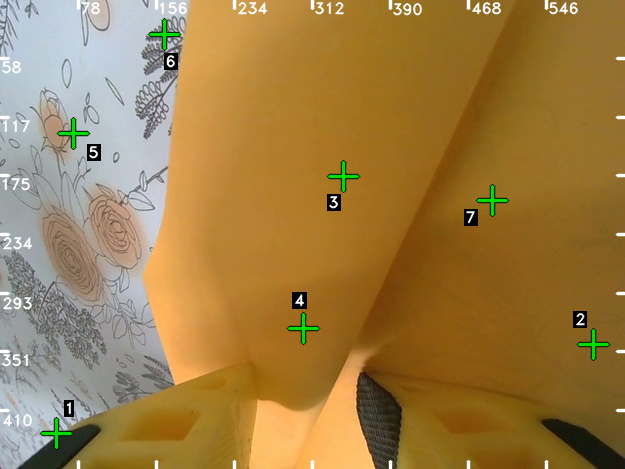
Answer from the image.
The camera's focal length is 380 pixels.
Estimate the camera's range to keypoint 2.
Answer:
6.1 cm
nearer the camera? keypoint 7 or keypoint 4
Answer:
keypoint 7
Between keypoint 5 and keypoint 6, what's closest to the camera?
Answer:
keypoint 6
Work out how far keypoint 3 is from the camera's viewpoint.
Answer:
7.0 cm
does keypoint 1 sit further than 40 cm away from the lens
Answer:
nope
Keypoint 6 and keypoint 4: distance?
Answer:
7.4 cm
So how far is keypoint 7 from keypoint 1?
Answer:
33.7 cm
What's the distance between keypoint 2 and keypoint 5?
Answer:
14.2 cm
